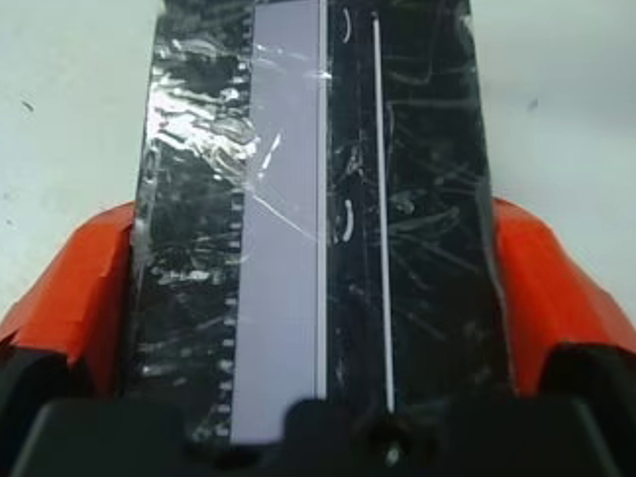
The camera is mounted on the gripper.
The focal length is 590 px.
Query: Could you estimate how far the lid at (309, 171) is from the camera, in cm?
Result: 10.8 centimeters.
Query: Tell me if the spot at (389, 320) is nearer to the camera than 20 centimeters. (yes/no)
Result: Yes.
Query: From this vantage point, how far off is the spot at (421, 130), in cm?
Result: 11.1 centimeters.
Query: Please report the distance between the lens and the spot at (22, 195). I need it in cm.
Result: 12.4 centimeters.
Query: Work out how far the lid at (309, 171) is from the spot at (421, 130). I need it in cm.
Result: 2.2 centimeters.
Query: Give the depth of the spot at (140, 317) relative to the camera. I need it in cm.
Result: 9.8 centimeters.
